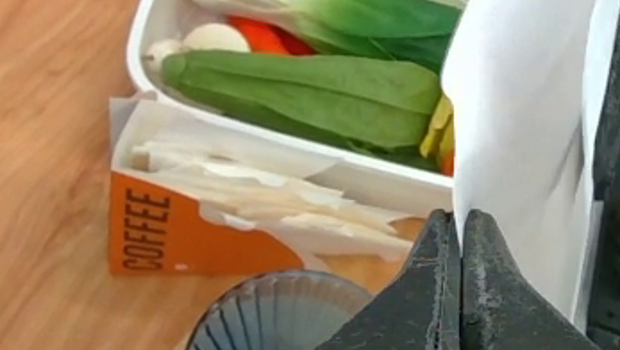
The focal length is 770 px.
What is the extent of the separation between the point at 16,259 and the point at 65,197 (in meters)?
0.054

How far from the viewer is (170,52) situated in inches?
22.41

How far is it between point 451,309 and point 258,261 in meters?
0.448

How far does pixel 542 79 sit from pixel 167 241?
0.387 m

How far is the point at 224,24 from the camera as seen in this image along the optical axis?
0.659 meters

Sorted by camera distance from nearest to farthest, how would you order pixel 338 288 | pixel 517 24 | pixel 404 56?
1. pixel 517 24
2. pixel 338 288
3. pixel 404 56

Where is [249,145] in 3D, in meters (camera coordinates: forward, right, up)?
(0.495, -0.035, 0.019)

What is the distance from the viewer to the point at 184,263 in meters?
0.535

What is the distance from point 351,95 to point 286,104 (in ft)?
0.159

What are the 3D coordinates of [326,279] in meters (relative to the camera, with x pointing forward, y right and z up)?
(0.357, 0.009, -0.047)

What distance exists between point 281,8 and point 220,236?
0.743 feet

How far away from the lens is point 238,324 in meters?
0.355

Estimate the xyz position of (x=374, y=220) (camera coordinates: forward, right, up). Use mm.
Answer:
(504, 43, -29)

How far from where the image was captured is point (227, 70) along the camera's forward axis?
0.559 metres

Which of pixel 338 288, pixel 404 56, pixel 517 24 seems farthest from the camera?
pixel 404 56

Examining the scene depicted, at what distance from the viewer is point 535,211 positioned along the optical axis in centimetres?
15.3

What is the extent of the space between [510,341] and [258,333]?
29.2 cm

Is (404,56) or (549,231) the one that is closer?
(549,231)

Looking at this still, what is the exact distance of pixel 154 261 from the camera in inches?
21.03

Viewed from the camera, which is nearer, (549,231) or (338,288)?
(549,231)

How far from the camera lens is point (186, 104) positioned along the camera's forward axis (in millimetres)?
567

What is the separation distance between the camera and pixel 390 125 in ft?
1.934
